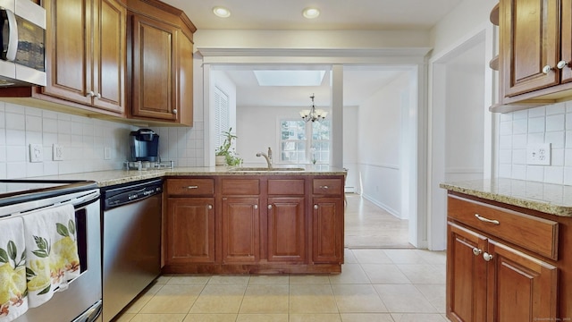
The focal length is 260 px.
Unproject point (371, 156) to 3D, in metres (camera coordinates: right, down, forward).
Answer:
(1.98, -0.09, 6.14)

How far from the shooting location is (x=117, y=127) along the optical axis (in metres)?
2.49

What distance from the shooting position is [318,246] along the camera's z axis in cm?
226

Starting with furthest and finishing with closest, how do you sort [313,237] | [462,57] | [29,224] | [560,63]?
[462,57] > [313,237] > [560,63] > [29,224]

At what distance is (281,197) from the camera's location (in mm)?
2252

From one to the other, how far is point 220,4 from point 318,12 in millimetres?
886

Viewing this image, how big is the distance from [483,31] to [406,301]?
2.14 meters

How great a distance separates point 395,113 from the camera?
470 cm

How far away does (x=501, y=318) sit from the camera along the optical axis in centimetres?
114

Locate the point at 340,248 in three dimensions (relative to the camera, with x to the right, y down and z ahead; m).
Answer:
(0.47, 0.74, 2.25)

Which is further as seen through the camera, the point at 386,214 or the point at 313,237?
the point at 386,214

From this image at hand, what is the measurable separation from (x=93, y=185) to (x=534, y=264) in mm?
2016

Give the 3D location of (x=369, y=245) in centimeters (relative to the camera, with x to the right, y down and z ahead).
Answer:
(96, 97, 303)

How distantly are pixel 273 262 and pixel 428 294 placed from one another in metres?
1.21

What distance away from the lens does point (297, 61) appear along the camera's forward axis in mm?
2791

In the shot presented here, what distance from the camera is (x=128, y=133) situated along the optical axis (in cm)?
265

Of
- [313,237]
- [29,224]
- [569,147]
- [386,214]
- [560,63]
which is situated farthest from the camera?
[386,214]

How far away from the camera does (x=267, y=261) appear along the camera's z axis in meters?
2.27

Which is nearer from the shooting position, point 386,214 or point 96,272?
point 96,272

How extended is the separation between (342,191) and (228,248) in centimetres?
109

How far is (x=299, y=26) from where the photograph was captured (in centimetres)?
269

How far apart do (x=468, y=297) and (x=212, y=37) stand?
9.74ft

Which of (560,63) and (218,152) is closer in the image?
(560,63)
